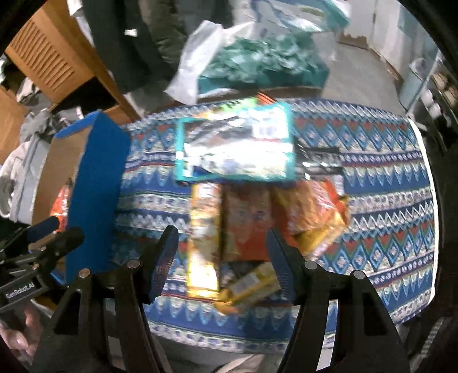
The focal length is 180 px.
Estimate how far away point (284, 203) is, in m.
0.195
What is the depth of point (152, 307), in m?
0.204
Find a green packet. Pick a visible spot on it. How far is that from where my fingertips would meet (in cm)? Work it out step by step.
Where the fingertips would meet: at (223, 234), depth ≈ 12.9 cm
Green packet: at (248, 144), depth ≈ 19.6 cm
Ahead = object depth − fingertip depth = 19.6 − 12.9 = 6.7 cm
Right of the fingertips ≈ 3.0 cm
Down from the fingertips ≈ -8.3 cm
Total distance = √(ahead² + right² + down²) = √(6.7² + 3.0² + (-8.3)²) = 11.1 cm
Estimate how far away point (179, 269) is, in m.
0.231
